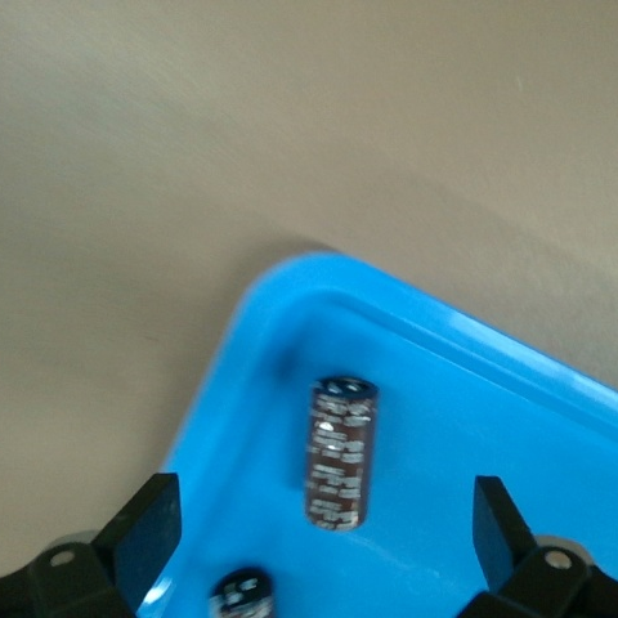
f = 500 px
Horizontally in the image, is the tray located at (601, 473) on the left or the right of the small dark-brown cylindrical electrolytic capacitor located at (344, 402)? right
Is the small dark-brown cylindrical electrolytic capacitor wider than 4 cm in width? No.
